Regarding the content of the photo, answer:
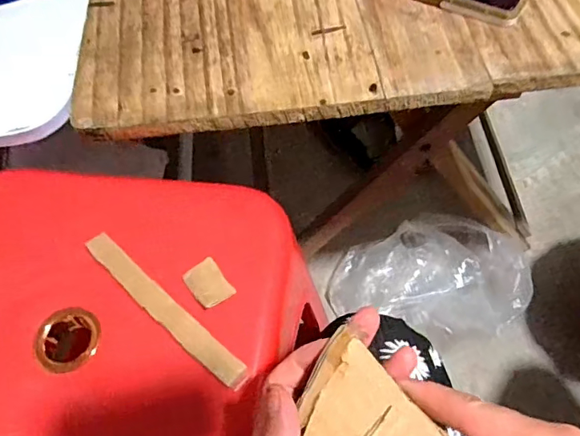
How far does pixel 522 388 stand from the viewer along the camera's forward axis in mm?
782

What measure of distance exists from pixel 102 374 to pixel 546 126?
1.035 meters

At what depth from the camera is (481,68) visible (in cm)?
39.6

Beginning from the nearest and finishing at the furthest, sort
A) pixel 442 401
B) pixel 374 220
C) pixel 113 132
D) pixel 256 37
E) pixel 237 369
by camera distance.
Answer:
1. pixel 442 401
2. pixel 237 369
3. pixel 113 132
4. pixel 256 37
5. pixel 374 220

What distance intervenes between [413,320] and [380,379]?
0.522 meters

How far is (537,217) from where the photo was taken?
0.967 meters

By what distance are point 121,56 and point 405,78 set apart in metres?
0.238

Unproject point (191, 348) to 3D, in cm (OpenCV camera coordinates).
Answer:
(-6.7, 8.9, 34.5)

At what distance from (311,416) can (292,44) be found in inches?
11.83

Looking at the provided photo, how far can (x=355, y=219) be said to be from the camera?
930mm

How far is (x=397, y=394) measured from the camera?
256 mm

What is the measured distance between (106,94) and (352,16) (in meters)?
0.218

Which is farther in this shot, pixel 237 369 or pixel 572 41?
pixel 572 41

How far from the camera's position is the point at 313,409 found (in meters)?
0.258

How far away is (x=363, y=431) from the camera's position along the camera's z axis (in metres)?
0.248

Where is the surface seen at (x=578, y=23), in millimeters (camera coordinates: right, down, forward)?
(238, -160, 419)

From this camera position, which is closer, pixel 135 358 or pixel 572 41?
pixel 135 358

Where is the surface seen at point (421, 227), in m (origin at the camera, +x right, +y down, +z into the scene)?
(0.227, 0.016, 0.874)

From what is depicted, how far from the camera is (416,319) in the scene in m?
0.759

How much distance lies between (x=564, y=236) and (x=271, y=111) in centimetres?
76.0

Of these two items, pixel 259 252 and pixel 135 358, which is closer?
pixel 135 358

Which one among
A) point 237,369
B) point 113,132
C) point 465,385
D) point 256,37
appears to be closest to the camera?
point 237,369

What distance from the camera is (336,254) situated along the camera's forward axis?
91.4 centimetres
